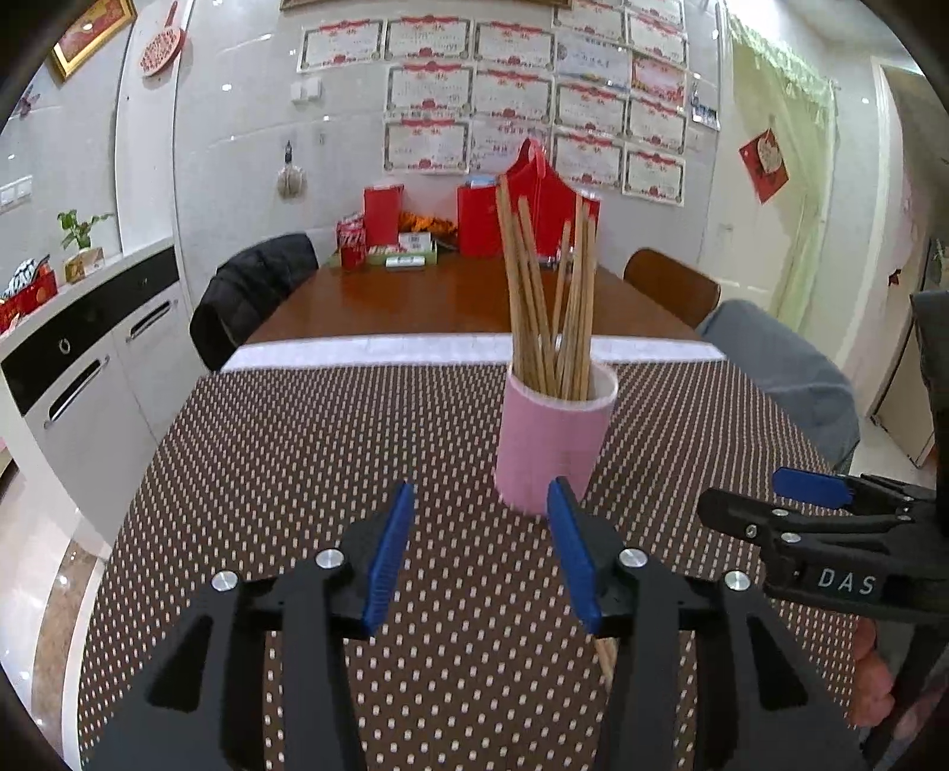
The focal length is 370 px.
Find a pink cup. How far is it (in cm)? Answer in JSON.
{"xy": [548, 440], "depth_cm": 23.4}
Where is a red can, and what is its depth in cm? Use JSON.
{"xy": [350, 231], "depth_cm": 77.3}
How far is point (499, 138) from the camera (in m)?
0.95
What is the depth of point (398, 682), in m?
0.16
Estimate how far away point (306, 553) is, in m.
0.23
